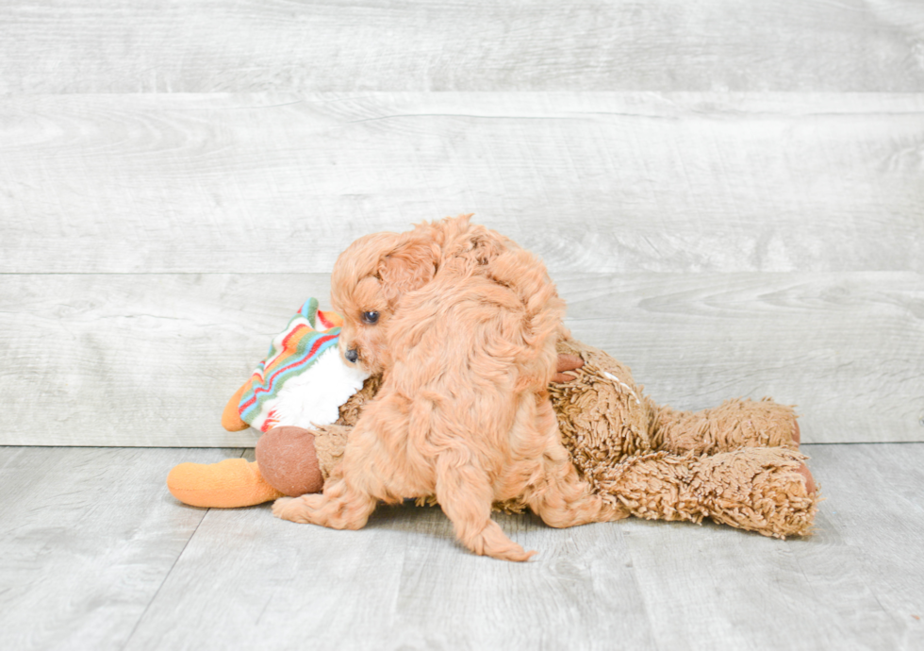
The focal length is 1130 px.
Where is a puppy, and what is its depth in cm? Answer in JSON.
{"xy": [452, 386], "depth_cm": 70.4}
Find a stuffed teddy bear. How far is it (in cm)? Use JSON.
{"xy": [591, 426], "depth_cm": 76.5}
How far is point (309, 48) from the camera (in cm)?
87.3
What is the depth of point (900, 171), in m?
0.901
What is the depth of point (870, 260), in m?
0.911
